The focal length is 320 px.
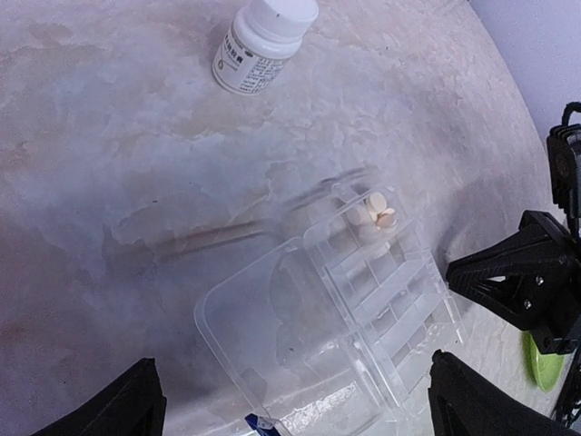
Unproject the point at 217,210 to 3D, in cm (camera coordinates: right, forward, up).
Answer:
(-3.3, 14.1, 0.4)

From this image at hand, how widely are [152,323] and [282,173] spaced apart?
95 millimetres

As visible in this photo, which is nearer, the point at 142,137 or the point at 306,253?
the point at 142,137

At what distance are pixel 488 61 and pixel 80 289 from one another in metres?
0.564

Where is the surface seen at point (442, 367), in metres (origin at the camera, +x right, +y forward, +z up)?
(0.047, 0.085, -0.046)

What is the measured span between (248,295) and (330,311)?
0.148 ft

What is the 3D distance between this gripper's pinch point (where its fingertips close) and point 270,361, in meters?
0.046

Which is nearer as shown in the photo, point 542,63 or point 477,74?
point 477,74

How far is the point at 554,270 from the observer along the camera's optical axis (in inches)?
6.04

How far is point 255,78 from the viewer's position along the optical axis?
14.6 centimetres

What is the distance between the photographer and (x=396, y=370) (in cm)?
17.0

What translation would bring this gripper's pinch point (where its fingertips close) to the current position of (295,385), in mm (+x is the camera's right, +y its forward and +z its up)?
(1, 45, -29)

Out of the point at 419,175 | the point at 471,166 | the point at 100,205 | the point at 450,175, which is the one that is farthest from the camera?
the point at 471,166

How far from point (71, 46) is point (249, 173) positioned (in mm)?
118

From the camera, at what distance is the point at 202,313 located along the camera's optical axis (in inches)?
5.02

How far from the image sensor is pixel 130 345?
110mm

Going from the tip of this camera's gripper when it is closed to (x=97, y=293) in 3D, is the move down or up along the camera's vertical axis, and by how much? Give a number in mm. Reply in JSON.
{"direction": "up", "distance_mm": 21}

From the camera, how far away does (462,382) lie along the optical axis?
0.235 feet

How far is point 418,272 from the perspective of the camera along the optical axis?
0.195m

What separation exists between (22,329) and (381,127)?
0.232 metres

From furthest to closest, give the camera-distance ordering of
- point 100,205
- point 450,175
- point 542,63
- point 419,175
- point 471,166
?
point 542,63 → point 471,166 → point 450,175 → point 419,175 → point 100,205

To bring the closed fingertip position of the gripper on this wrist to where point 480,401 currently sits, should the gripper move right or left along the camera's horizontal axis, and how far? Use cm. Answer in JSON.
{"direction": "right", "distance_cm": 4.6}

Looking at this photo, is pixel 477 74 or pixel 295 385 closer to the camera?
pixel 295 385

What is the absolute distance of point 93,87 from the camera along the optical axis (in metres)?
0.123

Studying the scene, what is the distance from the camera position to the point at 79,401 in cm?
9.3

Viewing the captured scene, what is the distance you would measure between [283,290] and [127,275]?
0.232 ft

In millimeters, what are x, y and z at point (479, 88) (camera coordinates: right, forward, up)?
(238, 335, 164)
